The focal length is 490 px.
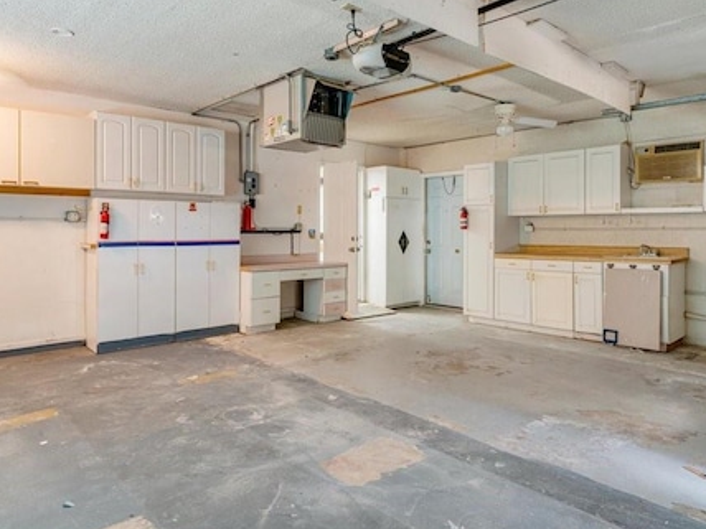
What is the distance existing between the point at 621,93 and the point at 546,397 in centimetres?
305

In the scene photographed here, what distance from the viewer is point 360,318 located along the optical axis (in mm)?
6824

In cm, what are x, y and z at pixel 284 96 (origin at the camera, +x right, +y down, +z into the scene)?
(-66, -163, 467)

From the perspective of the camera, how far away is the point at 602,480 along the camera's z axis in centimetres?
250

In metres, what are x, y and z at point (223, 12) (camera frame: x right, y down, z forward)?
(-0.86, -1.68, 3.20)

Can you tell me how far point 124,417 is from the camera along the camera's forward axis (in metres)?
3.36

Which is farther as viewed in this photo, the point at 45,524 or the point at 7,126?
the point at 7,126

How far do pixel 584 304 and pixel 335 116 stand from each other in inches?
135

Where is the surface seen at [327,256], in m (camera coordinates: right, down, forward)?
(-0.35, -0.13, 6.91)

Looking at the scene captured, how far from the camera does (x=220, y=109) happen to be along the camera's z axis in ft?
19.2

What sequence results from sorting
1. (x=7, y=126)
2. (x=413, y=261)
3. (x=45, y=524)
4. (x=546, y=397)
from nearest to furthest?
1. (x=45, y=524)
2. (x=546, y=397)
3. (x=7, y=126)
4. (x=413, y=261)

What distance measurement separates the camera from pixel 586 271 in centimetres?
545

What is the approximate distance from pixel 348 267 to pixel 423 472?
4.31m

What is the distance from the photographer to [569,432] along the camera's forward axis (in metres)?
3.07

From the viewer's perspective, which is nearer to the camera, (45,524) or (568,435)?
(45,524)

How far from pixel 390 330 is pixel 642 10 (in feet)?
13.5

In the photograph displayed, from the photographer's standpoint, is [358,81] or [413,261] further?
[413,261]

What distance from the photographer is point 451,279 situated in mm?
7911

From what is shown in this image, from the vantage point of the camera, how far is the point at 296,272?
6.21m

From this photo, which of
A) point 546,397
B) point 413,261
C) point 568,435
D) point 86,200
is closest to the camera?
point 568,435

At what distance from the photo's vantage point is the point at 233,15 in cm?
325

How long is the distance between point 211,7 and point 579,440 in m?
3.54

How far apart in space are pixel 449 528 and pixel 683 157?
16.3 feet
